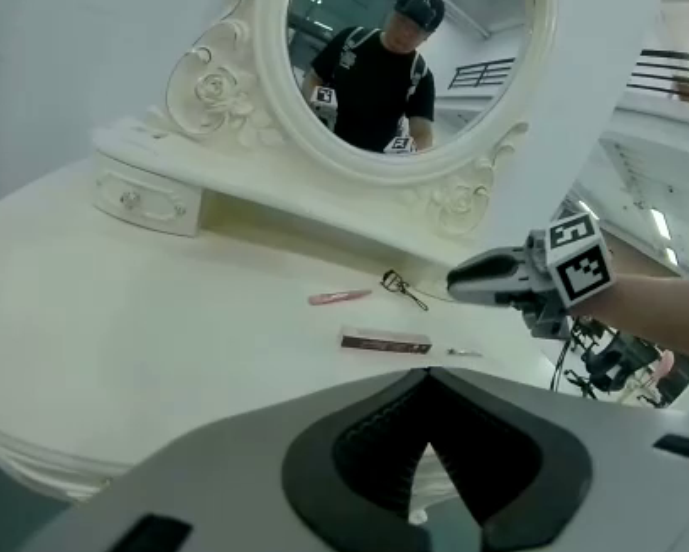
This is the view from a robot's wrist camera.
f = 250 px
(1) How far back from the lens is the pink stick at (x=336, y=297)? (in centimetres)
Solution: 38.0
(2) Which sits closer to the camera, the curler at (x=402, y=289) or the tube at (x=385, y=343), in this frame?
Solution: tube
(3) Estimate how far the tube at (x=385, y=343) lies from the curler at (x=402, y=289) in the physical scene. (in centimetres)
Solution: 16.7
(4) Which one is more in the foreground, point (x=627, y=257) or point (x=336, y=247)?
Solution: point (x=336, y=247)
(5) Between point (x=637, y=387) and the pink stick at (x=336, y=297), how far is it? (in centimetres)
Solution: 407.1
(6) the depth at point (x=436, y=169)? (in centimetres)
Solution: 45.3
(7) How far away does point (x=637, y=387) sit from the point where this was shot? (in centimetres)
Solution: 175.6
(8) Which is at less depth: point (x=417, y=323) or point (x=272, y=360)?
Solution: point (x=272, y=360)
